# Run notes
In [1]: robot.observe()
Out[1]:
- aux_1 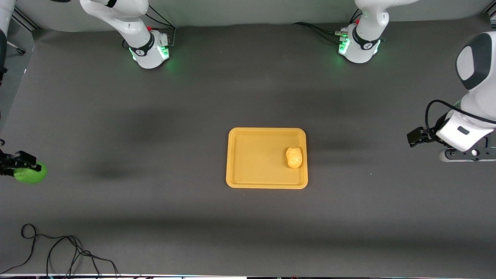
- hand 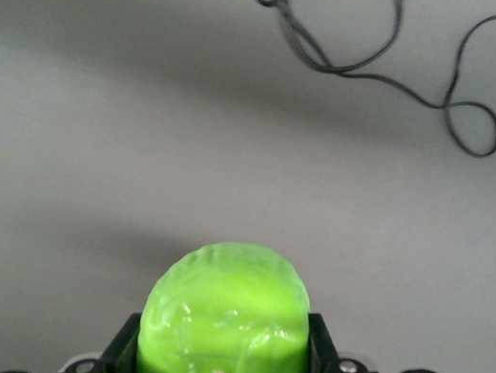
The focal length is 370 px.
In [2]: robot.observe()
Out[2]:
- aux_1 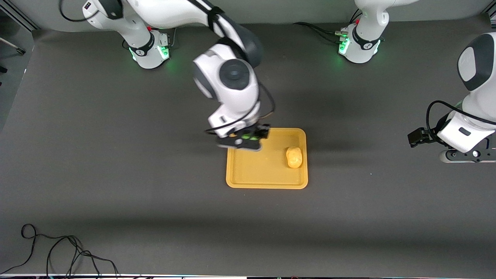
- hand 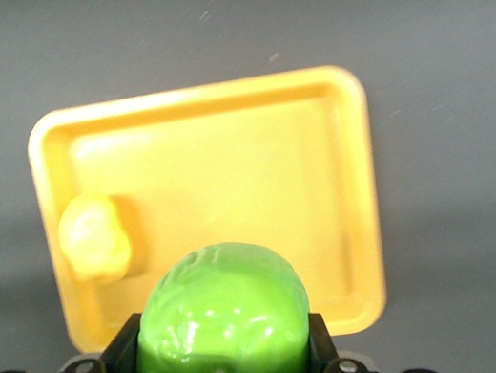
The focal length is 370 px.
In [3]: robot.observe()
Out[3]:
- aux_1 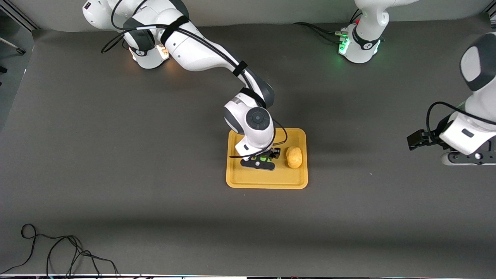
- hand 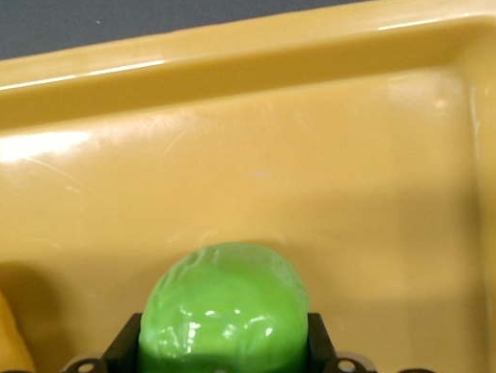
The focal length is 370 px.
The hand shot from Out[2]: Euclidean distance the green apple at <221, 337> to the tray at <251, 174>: 0.279 m
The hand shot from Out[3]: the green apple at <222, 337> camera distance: 0.109 m
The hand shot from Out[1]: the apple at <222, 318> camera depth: 0.110 m
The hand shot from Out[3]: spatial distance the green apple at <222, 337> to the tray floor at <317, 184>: 0.094 m
